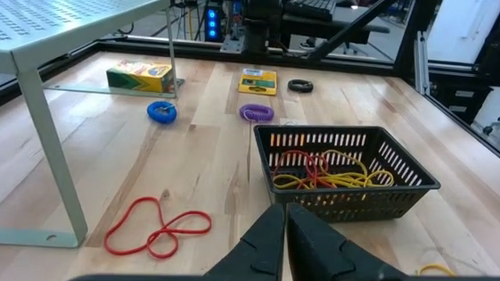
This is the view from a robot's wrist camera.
Between the small yellow box located at <138, 76> and the black slotted basket located at <342, 204>, which one is actually smaller?
a) the small yellow box
b) the black slotted basket

a) the small yellow box

Which direction on screen, down or up, brings the black slotted basket located at <342, 204> to the purple coil?
a) down
b) up

b) up

From the camera's view, to reach the black slotted basket located at <342, 204>, which way must the small yellow box located at <138, 76> travel horizontally?
a) left
b) right

b) right

